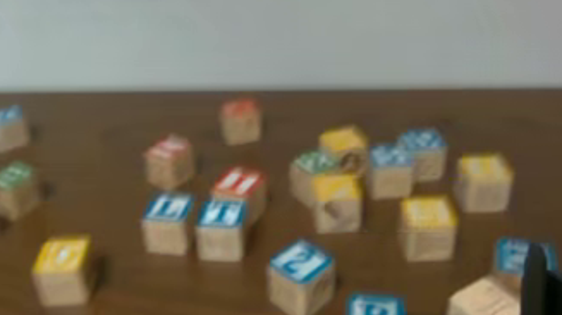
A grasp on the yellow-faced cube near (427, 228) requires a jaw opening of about 34mm.
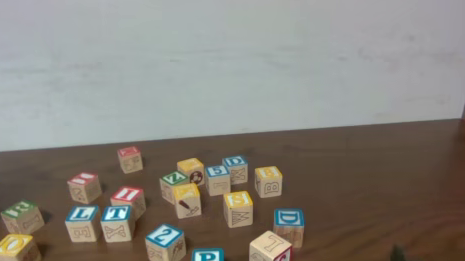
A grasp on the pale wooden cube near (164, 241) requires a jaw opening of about 46mm.
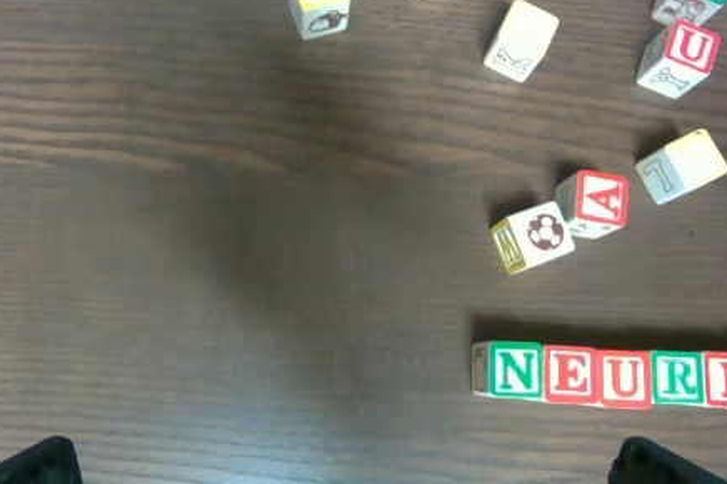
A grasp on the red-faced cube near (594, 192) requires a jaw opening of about 36mm.
